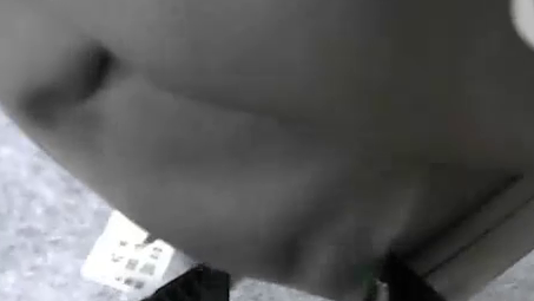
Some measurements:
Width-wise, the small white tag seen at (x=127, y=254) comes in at 17 mm.
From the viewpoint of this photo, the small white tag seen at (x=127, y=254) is 118 mm away.
